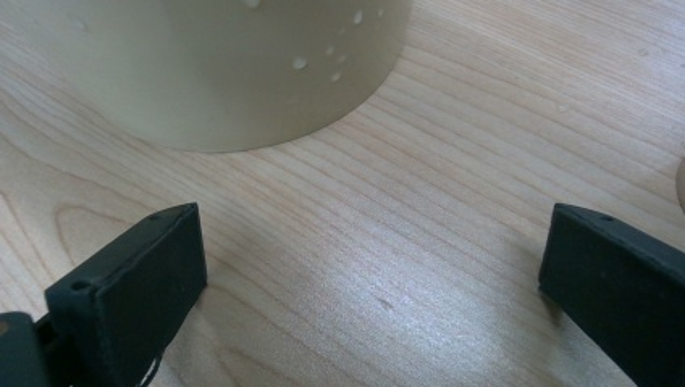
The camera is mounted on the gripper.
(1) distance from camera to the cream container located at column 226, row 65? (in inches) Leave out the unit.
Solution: 3.2
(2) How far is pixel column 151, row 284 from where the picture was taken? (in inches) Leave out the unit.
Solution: 2.6
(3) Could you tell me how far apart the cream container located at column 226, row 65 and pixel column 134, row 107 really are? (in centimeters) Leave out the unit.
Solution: 3.5
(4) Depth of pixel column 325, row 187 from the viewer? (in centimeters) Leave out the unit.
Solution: 11.1
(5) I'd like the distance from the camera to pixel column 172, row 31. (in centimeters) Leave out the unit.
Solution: 7.1
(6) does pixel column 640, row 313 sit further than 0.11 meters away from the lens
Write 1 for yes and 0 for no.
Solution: 0
